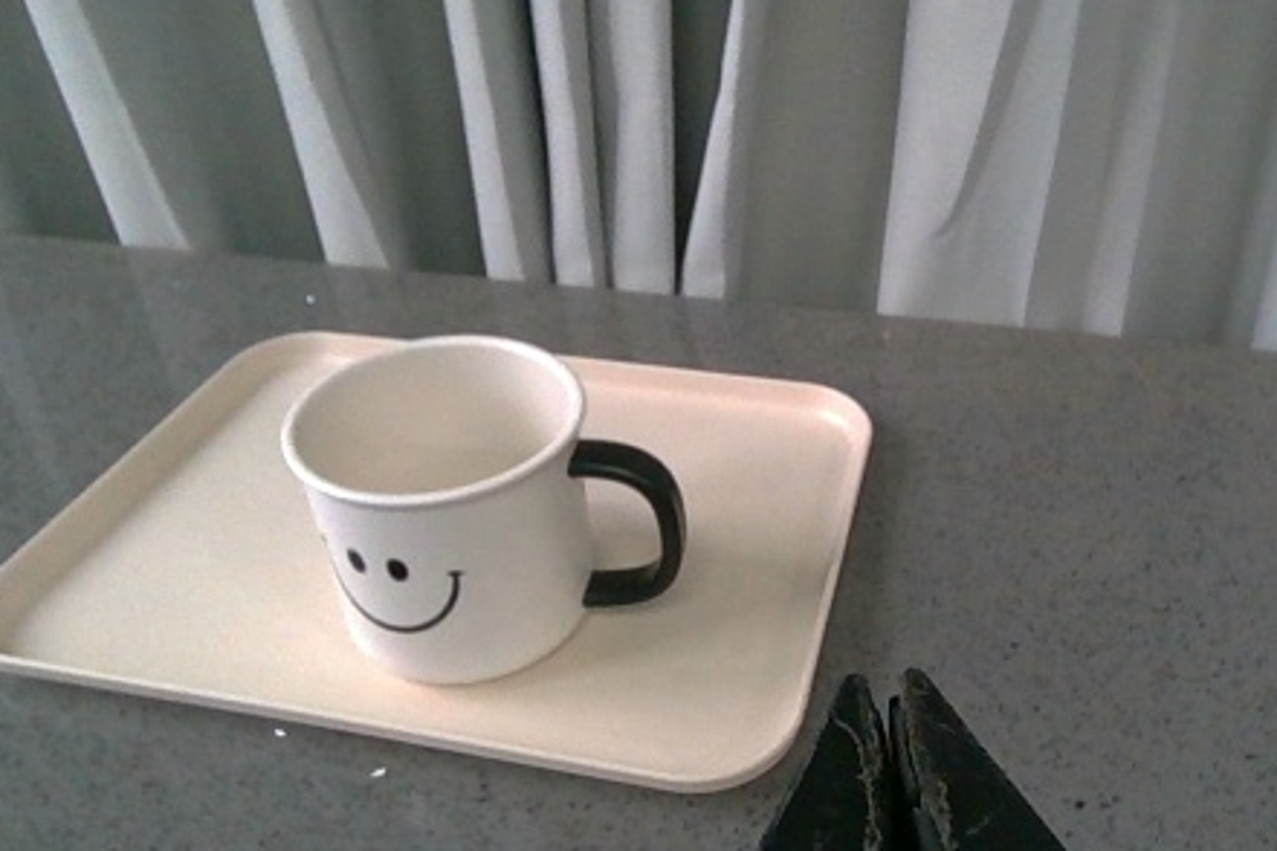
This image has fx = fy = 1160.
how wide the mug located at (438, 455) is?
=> 9.8 cm.
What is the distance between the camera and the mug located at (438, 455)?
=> 41.8 cm.
